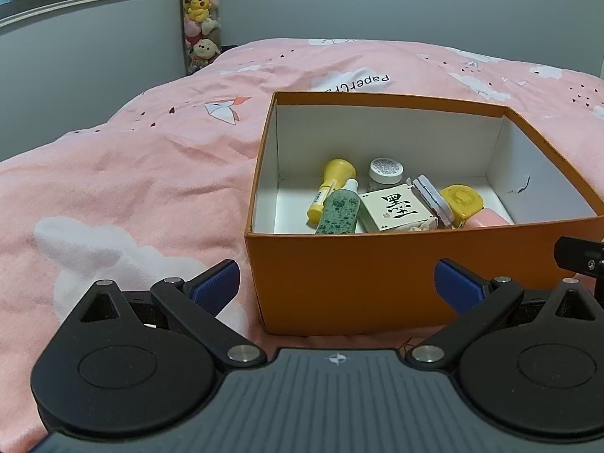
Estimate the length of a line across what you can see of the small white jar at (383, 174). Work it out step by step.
Real size ≈ 3.9 cm
Edge pixels: (368, 174), (403, 174)
Apparent size = 403 - 368 = 35 px
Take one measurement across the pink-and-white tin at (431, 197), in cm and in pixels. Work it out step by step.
Real size ≈ 6.1 cm
Edge pixels: (416, 178), (452, 223)
Apparent size = √((452 - 416)² + (223 - 178)²) = 58 px
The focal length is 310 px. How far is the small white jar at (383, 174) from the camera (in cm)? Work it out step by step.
Depth = focal length · real size / apparent size = 310 · 3.9 / 35 = 34.5 cm
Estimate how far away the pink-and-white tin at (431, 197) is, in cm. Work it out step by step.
Depth = focal length · real size / apparent size = 310 · 6.1 / 58 = 32.6 cm
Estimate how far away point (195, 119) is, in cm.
42.5
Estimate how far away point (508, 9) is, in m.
1.70
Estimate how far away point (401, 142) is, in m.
0.37
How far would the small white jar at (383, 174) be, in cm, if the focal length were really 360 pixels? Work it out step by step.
Depth = focal length · real size / apparent size = 360 · 3.9 / 35 = 40.1 cm
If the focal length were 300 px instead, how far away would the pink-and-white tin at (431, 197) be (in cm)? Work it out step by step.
Depth = focal length · real size / apparent size = 300 · 6.1 / 58 = 31.6 cm
